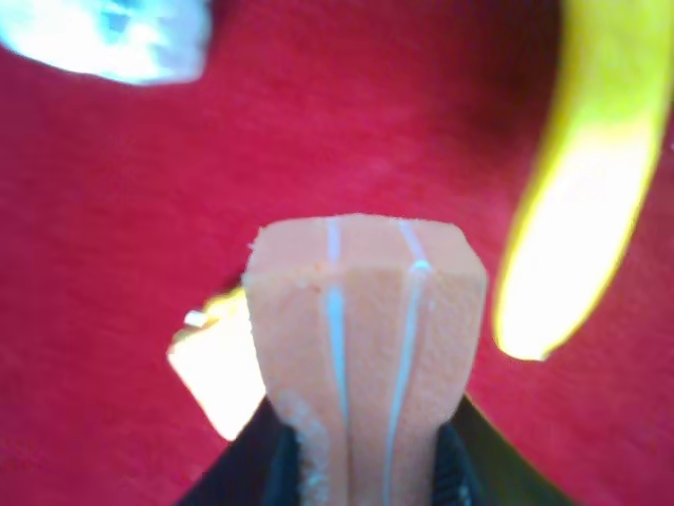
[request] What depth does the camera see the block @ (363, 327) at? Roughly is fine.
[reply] ~3 in
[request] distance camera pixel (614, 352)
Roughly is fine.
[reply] ~10 in
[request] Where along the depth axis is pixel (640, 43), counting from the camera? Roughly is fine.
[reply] ~7 in
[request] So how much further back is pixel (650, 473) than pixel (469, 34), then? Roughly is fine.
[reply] ~2 in
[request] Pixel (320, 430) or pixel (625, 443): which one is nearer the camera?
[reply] Pixel (320, 430)
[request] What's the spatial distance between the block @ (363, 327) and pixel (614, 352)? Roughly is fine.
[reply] ~8 in
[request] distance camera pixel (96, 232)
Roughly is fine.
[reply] ~10 in
